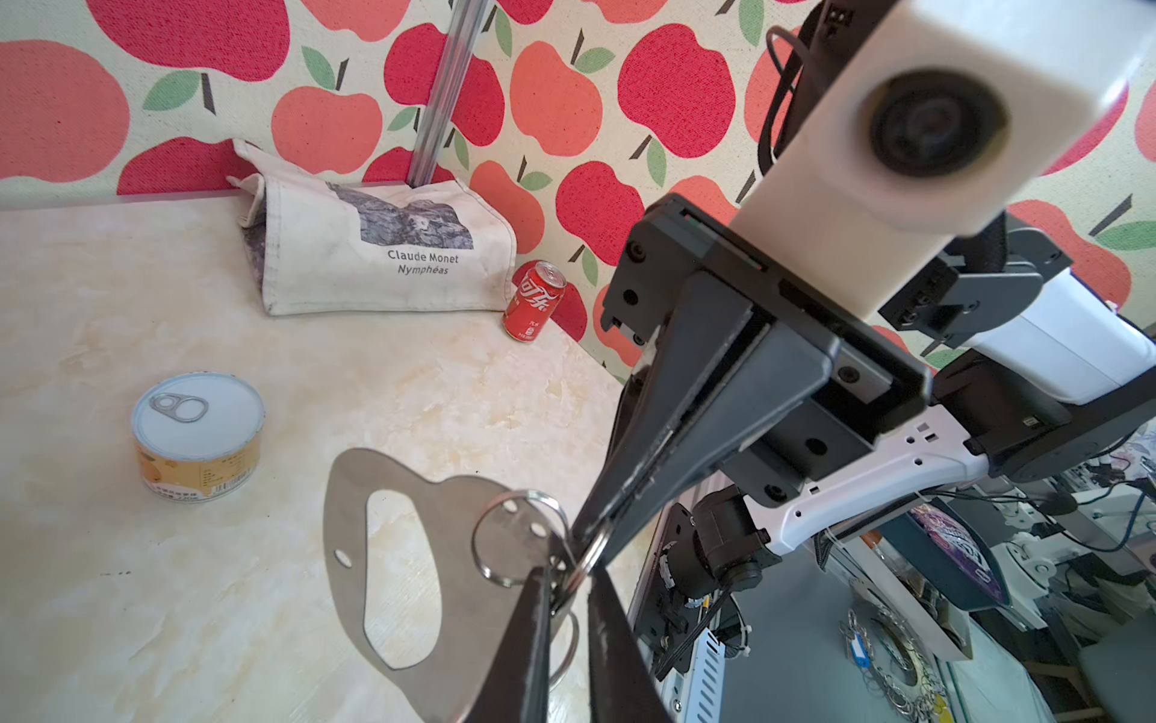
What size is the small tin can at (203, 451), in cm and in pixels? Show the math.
Physical size ≈ 9.3 cm
Edges: (190, 374), (212, 498)
Size in pixels = √((212 - 190)² + (498 - 374)²) = 126 px
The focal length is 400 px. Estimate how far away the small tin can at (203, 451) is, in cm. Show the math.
Distance = focal length × physical size / size in pixels = 400 × 9.3 / 126 = 29.5 cm
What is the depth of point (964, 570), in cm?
66.1
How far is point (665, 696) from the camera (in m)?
0.409
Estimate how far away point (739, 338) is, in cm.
12.0
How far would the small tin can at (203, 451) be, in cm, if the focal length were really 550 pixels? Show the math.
Distance = focal length × physical size / size in pixels = 550 × 9.3 / 126 = 40.6 cm
